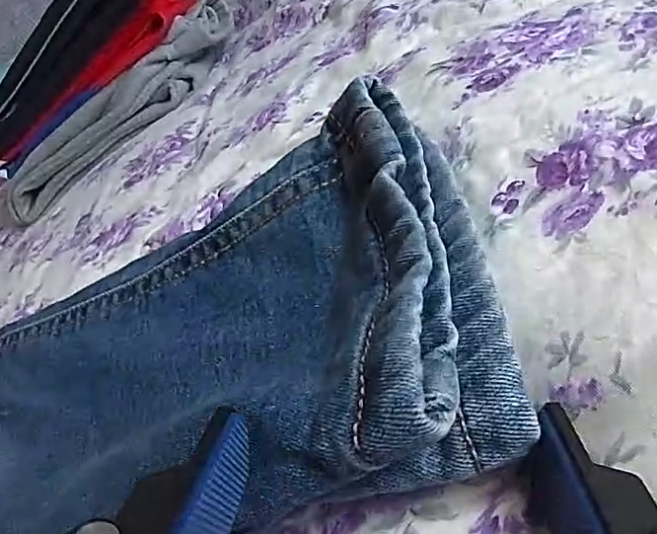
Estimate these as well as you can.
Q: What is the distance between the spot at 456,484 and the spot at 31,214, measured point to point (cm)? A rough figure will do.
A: The estimated distance from the spot at 31,214 to the spot at 456,484 is 53 cm.
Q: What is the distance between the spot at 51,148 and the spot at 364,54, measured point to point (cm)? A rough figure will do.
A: The estimated distance from the spot at 364,54 to the spot at 51,148 is 33 cm.
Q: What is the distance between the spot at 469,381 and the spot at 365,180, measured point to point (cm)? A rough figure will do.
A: The estimated distance from the spot at 365,180 to the spot at 469,381 is 6 cm.
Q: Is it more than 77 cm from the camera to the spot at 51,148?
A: Nope
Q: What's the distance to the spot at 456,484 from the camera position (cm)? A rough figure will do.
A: The estimated depth of the spot at 456,484 from the camera is 11 cm.
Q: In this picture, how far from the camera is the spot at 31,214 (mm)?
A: The spot at 31,214 has a depth from the camera of 528 mm.
